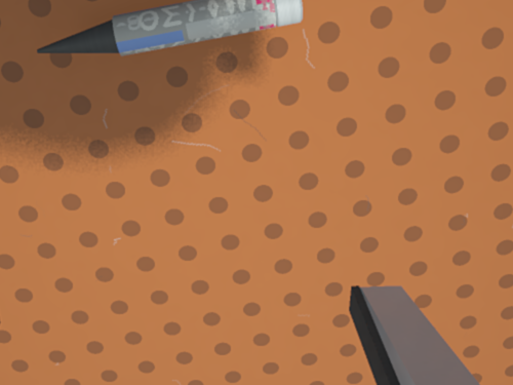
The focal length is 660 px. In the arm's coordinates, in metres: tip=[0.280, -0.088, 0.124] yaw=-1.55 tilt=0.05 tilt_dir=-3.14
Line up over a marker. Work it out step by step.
Marker: at (188, 22)
Spot straight below the gripper: (179, 28)
Offset right in the image ≈ 0.004 m
Offset up in the image ≈ 0.003 m
Image right, in the arm's axes = (cos(yaw), sin(yaw)) = (cos(-1.55), sin(-1.55)) = (0.021, -1.000)
Image up, in the arm's axes = (-sin(yaw), cos(yaw)) = (1.000, 0.021)
Move = offset right × image right + offset up × image up = 0.004 × (0.021, -1.000) + 0.003 × (1.000, 0.021) = (0.003, -0.004) m
Target = tip + move = (0.280, -0.088) + (0.003, -0.004) = (0.283, -0.092) m
Distance to move = √(0.003² + (-0.004)²) = 0.005 m
Lined up before the move (within 0.02 m)? 0.005 < 0.02, so yes
